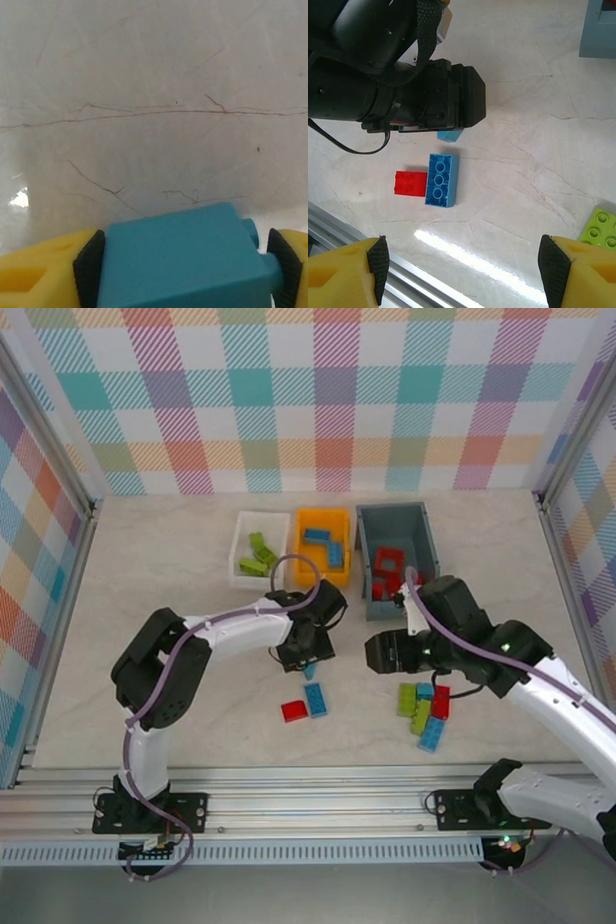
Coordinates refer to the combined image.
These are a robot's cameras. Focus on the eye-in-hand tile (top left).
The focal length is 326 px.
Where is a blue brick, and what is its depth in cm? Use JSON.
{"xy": [173, 285], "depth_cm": 6.9}
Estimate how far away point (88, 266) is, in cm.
7.7
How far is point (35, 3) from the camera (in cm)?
7.7
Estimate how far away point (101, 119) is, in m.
0.087
